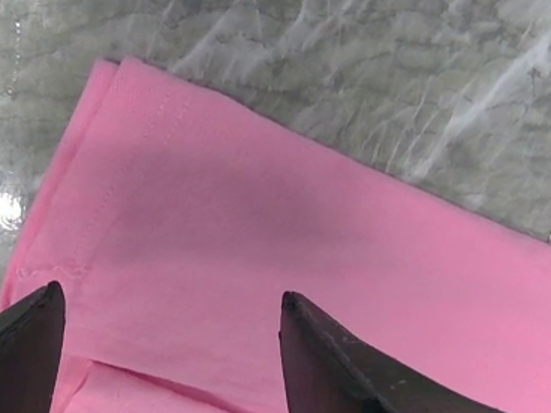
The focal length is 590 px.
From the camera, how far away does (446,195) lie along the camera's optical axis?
8.78 inches

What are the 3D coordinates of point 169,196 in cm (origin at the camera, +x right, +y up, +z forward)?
(-3.5, 0.3, 18.9)

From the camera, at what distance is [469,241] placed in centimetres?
23.1

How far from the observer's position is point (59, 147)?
17.7cm

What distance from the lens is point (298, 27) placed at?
0.618ft

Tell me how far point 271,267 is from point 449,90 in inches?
3.37

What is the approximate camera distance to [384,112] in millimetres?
206

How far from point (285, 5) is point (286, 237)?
0.253 feet

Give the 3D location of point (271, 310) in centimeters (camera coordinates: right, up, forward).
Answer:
(-0.2, -3.9, 21.9)

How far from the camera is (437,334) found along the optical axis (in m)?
0.24

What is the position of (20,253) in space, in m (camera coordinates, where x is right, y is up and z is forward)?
(-0.085, -0.016, 0.186)

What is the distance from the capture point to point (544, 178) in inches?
9.12

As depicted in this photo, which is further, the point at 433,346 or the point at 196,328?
the point at 433,346

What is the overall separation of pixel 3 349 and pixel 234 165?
0.362ft

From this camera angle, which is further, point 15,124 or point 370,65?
point 370,65

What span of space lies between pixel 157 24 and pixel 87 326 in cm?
10.5

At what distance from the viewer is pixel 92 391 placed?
0.686 feet

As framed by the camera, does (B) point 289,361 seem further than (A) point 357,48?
No

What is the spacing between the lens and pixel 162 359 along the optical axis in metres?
0.21

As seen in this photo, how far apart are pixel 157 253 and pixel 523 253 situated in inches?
5.55

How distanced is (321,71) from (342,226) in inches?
2.19

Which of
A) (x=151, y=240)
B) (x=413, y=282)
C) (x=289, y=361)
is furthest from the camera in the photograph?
(x=413, y=282)

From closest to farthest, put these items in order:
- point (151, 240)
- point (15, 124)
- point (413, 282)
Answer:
point (15, 124), point (151, 240), point (413, 282)
